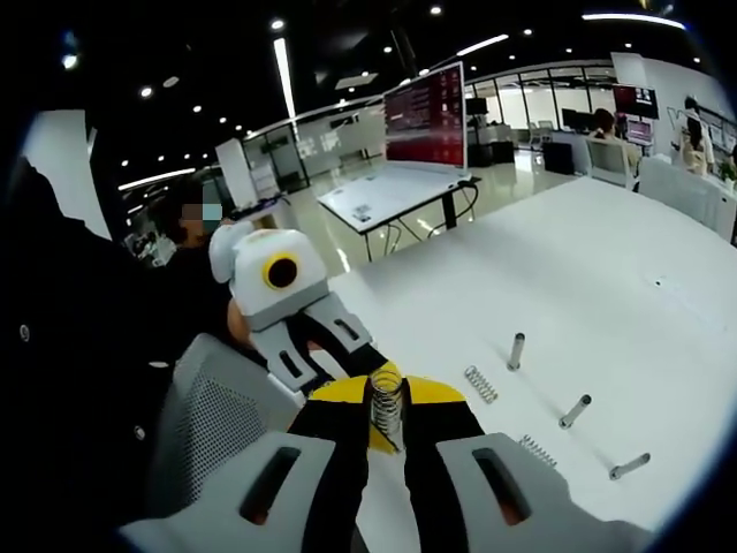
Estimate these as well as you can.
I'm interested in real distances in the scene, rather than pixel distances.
Tell me how far it is between the point at <509, 372> and the point at <250, 439>.
Answer:
Approximately 29.9 cm
Given the point at <509, 372> and the point at <470, 74>, return the one farther from the camera.
Answer:
The point at <470, 74>
Seen from the camera, which is farther off, the point at <367, 131> or the point at <401, 145>?
Answer:
The point at <367, 131>
Determine the distance from the point at <304, 167> to the point at <470, 74>.
Answer:
Approximately 464.0 cm
How far from the camera would you say the point at <304, 167> is?
Answer:
Approximately 522.5 cm
So how far away from us is the point at <402, 85> in this picture?
Answer:
Approximately 51.0 cm
Depth reading at the point at <250, 439>?
Answer:
Approximately 17.9 cm
